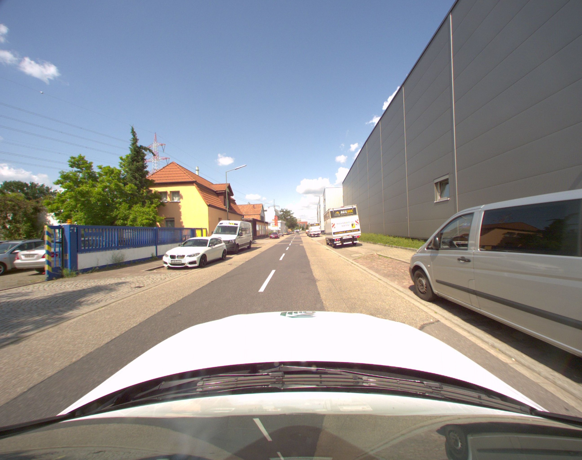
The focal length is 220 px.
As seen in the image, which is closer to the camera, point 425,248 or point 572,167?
point 425,248

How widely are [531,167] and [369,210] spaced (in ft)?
60.0

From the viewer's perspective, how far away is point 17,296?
18.7 feet

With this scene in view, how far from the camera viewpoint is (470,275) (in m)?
3.25

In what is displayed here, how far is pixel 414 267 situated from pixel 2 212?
88.2ft

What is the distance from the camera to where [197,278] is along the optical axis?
25.0 feet

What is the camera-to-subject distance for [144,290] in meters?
6.37

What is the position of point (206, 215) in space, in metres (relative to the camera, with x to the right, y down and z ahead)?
(-8.28, -1.21, 20.23)

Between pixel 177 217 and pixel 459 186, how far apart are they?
830 inches

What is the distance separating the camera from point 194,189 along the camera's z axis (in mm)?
20212

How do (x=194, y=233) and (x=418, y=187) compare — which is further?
(x=194, y=233)

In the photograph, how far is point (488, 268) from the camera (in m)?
2.91

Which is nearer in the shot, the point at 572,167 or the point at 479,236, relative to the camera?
the point at 479,236

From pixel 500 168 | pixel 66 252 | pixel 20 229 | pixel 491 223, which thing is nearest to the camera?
pixel 491 223

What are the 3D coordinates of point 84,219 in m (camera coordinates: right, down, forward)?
(-13.33, -0.59, 13.78)

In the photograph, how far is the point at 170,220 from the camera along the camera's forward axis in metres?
20.5

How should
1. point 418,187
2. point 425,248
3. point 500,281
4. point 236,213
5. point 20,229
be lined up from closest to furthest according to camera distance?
point 500,281
point 425,248
point 418,187
point 20,229
point 236,213

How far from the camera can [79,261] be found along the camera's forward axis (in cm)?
843

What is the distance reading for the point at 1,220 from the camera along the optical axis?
16016 millimetres

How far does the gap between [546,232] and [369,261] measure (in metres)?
7.50

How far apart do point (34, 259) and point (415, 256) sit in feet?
46.7

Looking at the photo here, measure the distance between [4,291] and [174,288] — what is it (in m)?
4.96

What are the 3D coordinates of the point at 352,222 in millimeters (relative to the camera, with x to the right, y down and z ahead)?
(4596, -484, 17306)
